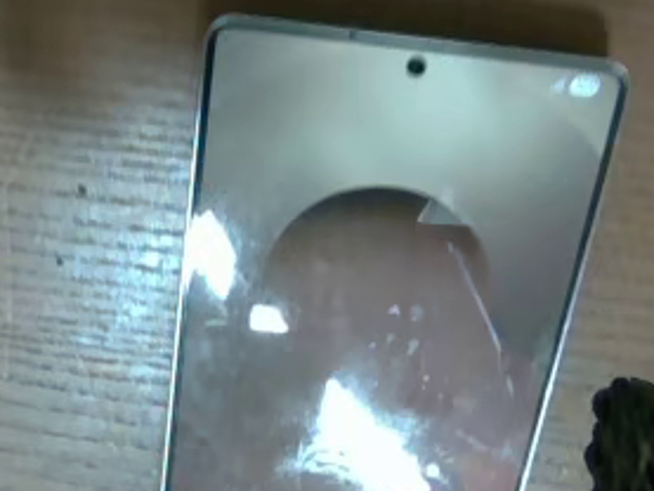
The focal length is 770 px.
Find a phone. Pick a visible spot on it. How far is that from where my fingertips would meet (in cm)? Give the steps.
Where the fingertips would meet: pixel (224, 426), depth ≈ 9.5 cm
Phone: pixel (402, 152), depth ≈ 14.4 cm
Ahead = object depth - fingertip depth = 14.4 - 9.5 = 4.9 cm
Right of the fingertips ≈ 3.3 cm
Down from the fingertips ≈ -3.4 cm
Straight-line distance = sqrt(ahead^2 + right^2 + down^2) = sqrt(4.9^2 + 3.3^2 + (-3.4)^2) = 6.8 cm
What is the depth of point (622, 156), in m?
0.152
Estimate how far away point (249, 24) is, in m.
0.139
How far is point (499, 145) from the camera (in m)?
0.143
